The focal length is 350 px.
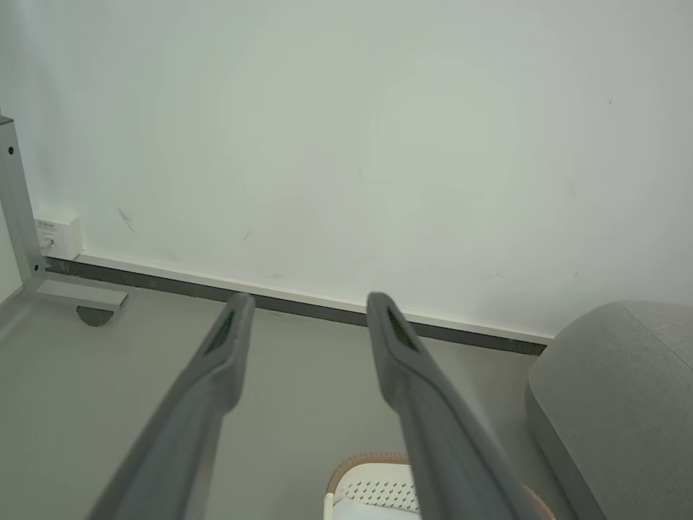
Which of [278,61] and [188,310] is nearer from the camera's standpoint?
[278,61]

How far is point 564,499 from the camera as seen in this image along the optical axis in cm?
62.3

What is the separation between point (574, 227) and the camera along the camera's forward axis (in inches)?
31.74

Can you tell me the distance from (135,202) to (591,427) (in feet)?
3.000

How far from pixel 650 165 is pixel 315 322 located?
30.05 inches

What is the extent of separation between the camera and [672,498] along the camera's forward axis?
438mm

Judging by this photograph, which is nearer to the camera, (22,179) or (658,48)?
(22,179)

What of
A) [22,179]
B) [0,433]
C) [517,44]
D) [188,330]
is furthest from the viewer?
[188,330]

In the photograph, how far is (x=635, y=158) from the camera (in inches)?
29.05

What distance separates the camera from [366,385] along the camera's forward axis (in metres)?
0.730

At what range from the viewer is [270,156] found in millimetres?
672

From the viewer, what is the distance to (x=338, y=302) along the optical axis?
84.6cm

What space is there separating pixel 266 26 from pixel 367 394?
0.695 meters

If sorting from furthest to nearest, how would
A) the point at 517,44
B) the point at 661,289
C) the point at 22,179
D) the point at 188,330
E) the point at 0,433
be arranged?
1. the point at 661,289
2. the point at 188,330
3. the point at 517,44
4. the point at 22,179
5. the point at 0,433

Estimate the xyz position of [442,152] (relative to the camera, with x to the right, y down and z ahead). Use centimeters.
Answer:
(18.1, -20.3, 70.2)

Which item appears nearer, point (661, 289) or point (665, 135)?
point (665, 135)

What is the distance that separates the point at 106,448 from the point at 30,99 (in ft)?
2.092

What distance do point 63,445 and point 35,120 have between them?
1.934 ft

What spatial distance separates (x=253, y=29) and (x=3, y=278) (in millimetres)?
607

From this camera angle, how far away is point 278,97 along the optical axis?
0.623m

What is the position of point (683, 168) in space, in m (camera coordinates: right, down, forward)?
(0.672, -0.182, 0.756)

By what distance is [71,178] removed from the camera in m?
0.648

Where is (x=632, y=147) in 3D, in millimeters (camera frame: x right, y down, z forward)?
(546, -215, 727)
